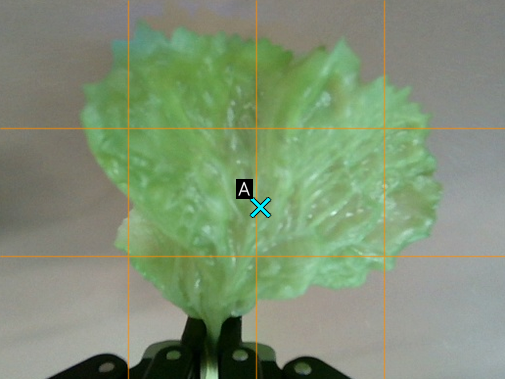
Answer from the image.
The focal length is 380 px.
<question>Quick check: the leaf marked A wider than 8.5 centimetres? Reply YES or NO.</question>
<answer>YES</answer>
